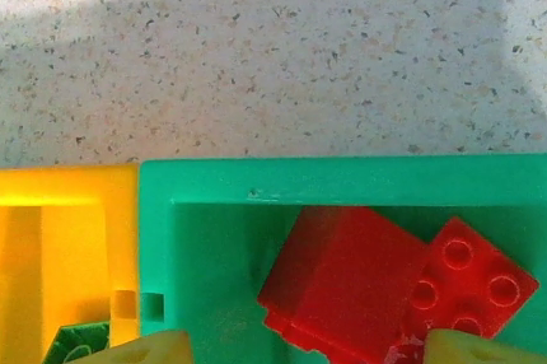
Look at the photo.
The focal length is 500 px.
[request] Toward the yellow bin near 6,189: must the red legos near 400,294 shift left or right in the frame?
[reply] left
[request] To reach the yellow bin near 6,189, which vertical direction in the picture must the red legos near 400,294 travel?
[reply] up
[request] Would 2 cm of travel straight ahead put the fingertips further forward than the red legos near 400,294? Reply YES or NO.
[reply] NO
